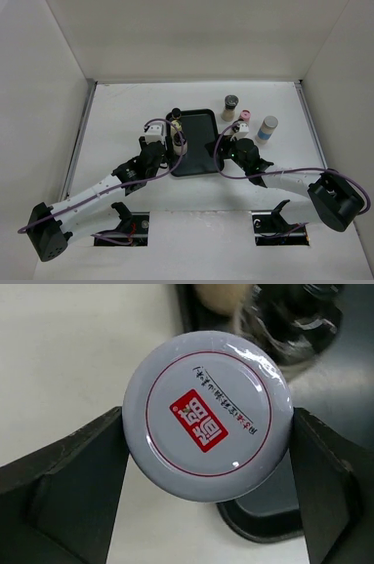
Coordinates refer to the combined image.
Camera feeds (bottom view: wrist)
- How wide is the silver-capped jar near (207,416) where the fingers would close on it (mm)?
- 60 mm
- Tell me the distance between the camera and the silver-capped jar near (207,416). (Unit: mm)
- 134 mm
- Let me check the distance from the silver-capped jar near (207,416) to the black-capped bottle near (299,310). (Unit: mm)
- 89 mm
